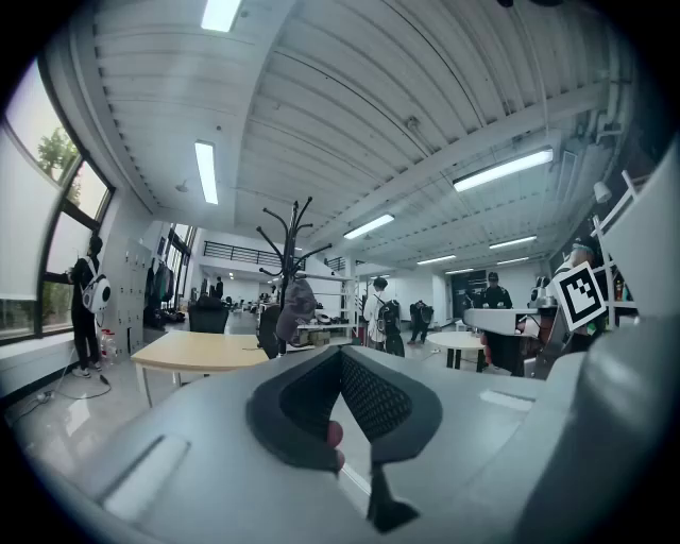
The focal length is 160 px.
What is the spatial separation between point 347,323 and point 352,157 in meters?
3.843

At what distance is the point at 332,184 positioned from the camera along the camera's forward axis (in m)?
2.138

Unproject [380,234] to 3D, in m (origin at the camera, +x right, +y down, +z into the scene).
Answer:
(0.978, -0.862, 3.679)

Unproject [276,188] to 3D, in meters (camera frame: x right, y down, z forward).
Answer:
(-0.964, -1.261, 2.211)

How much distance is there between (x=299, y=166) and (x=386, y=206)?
1573 mm

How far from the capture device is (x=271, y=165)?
173.6 cm

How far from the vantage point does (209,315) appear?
5.346 ft

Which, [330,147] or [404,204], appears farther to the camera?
[404,204]

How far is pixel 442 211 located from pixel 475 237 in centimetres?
182.8

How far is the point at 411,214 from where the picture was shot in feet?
9.042

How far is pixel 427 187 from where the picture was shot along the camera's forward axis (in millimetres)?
2025

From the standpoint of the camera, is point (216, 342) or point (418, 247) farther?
point (418, 247)

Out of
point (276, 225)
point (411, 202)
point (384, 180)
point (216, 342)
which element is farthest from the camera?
point (276, 225)

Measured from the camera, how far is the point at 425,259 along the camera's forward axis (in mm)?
4755

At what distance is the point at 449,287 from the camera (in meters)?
5.239

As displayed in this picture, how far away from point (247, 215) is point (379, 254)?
12.244ft

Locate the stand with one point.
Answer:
(288, 241)

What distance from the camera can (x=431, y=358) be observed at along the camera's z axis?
2857 millimetres
